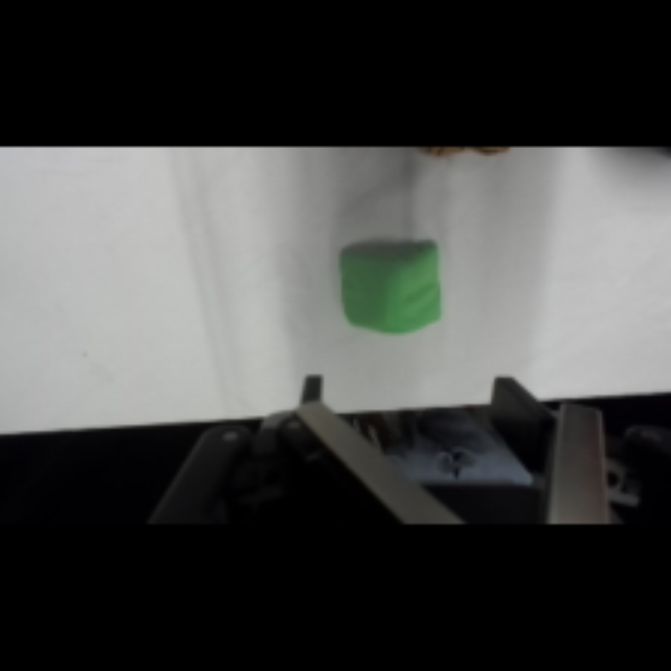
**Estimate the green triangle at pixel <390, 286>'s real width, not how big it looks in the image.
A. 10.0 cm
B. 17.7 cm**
A. 10.0 cm

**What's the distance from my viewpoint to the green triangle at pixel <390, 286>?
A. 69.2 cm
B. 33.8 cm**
B. 33.8 cm

